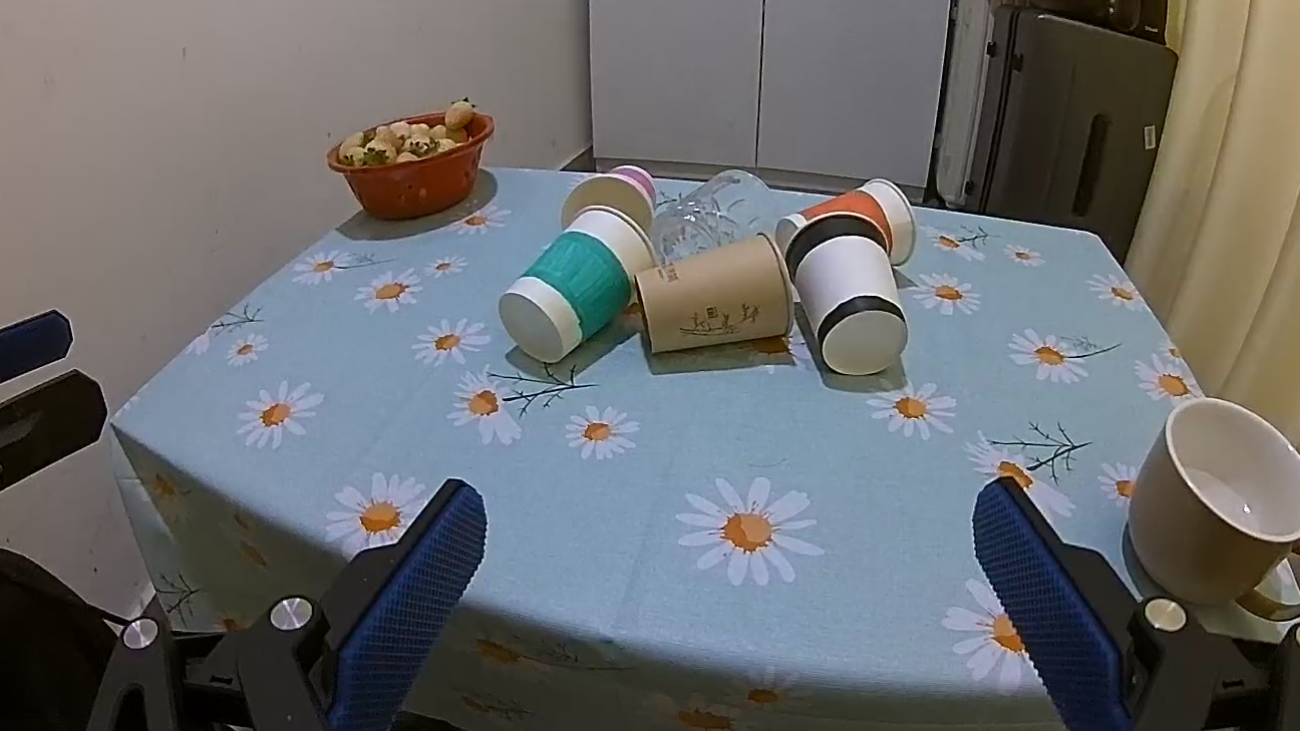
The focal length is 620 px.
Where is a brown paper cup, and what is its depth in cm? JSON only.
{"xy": [718, 297], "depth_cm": 36.7}
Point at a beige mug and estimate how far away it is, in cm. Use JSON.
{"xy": [1225, 495], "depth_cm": 25.0}
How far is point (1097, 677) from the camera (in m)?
0.060
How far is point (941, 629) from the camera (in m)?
0.230
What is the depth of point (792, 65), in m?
1.599
